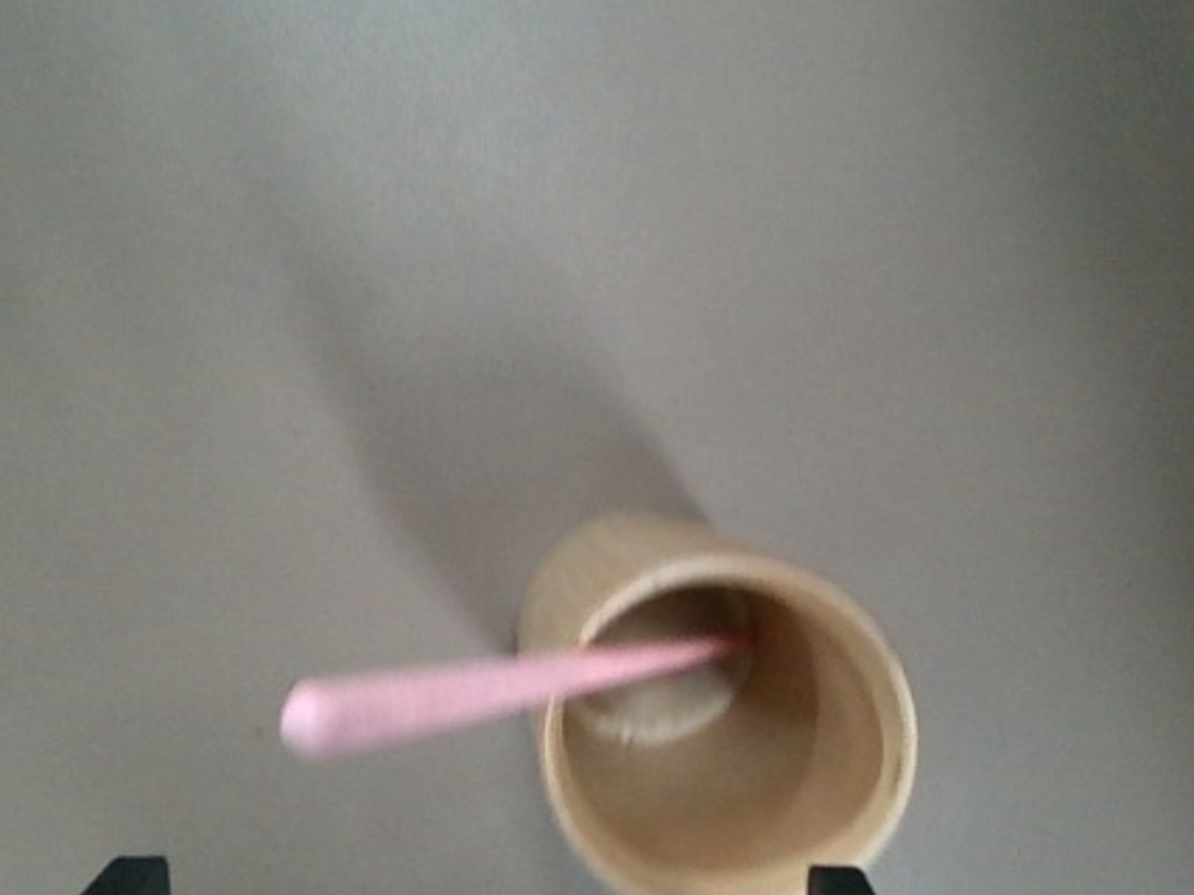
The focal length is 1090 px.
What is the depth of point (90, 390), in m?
0.324
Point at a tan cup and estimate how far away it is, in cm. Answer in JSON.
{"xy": [703, 784], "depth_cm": 30.5}
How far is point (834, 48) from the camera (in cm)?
34.0
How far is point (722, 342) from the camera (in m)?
0.343
